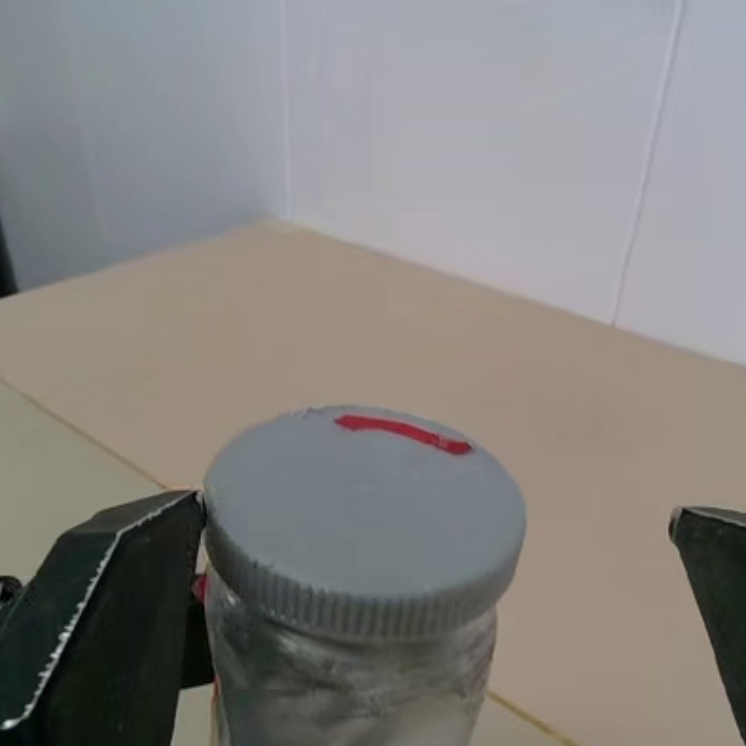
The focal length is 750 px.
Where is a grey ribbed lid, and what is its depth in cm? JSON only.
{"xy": [362, 517], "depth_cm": 9.2}
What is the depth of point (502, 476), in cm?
10.4
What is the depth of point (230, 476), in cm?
9.8
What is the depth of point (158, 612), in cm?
7.7
